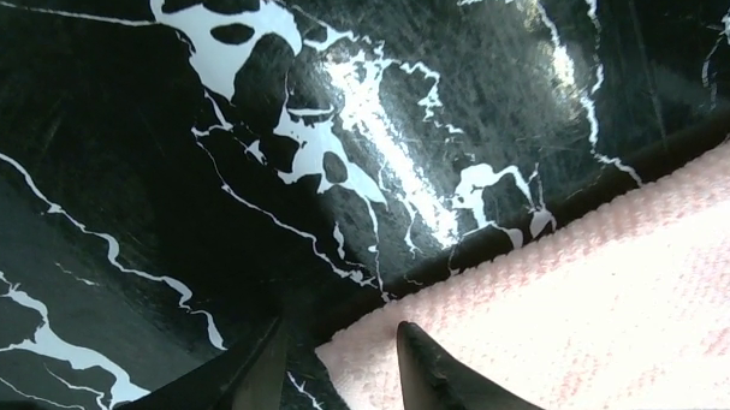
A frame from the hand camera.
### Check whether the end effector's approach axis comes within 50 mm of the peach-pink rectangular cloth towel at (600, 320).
no

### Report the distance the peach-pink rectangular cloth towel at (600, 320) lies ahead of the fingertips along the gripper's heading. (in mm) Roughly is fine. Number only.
20

